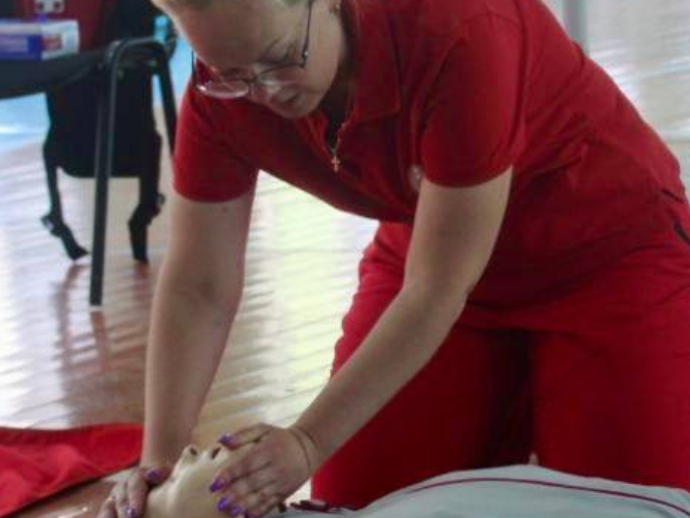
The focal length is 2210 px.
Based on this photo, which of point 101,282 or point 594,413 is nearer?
point 594,413

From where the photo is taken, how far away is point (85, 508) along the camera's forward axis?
3182mm

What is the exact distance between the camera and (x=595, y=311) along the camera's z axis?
104 inches

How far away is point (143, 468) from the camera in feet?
8.03

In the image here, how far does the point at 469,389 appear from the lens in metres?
2.73

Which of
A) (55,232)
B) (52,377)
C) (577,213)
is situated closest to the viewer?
(577,213)

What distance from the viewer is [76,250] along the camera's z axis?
16.5 feet

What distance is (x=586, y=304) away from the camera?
265cm

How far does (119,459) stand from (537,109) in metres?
1.14

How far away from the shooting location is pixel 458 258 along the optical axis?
229cm

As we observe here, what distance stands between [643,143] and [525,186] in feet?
0.61

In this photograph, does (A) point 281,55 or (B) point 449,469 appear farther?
(B) point 449,469

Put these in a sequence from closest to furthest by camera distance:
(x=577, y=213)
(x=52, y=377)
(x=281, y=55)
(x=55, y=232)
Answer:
1. (x=281, y=55)
2. (x=577, y=213)
3. (x=52, y=377)
4. (x=55, y=232)

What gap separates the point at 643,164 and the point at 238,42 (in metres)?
0.67

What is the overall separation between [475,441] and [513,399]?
0.08 m

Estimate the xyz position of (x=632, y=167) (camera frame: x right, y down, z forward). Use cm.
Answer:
(34, -11, 263)

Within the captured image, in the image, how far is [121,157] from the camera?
199 inches

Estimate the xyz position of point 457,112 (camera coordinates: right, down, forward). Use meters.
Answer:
(0.11, -0.15, 2.26)

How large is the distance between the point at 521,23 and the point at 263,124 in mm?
302

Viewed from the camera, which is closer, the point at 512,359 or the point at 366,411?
the point at 366,411

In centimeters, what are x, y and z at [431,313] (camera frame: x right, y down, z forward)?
(9, 6, 228)

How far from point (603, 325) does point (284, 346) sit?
1.56m

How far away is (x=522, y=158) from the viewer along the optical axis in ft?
8.28
